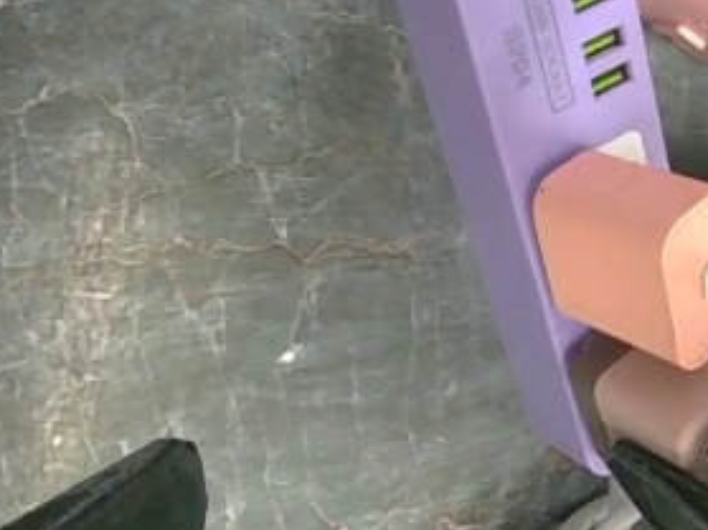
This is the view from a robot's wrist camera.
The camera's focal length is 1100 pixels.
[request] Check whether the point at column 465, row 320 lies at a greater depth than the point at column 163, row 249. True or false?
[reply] true
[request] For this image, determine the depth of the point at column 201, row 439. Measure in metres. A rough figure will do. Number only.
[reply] 0.28
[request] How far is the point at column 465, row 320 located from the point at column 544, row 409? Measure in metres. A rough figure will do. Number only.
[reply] 0.03
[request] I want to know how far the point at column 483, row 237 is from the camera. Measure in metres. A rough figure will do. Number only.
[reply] 0.29
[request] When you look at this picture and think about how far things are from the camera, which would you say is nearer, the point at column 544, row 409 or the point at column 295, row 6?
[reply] point at column 295, row 6
